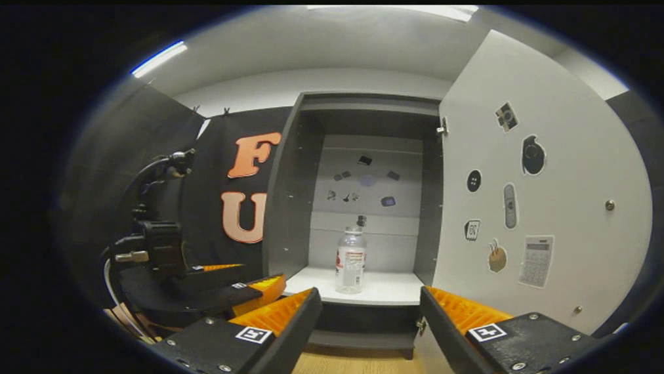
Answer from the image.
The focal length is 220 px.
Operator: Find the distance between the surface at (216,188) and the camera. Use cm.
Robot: 87.6 cm
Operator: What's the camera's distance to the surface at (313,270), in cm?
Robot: 53.9 cm
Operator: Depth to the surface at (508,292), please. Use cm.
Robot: 11.4 cm
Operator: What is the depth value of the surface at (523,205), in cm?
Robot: 12.7 cm
